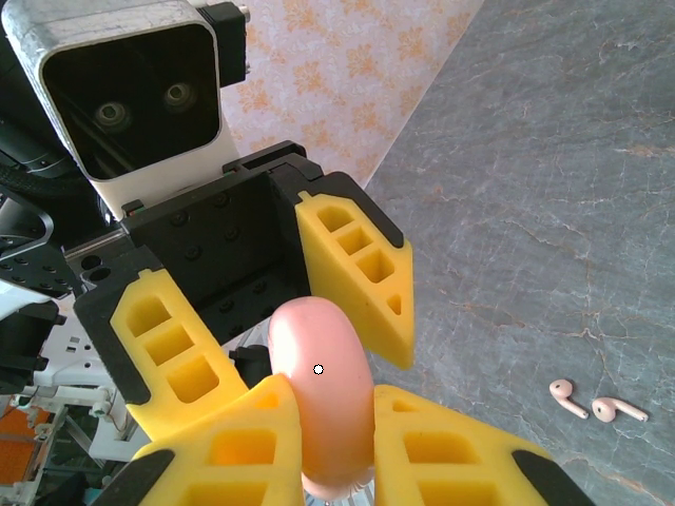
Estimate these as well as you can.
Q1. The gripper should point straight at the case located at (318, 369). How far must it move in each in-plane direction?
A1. 0.005 metres left; 0.012 metres up.

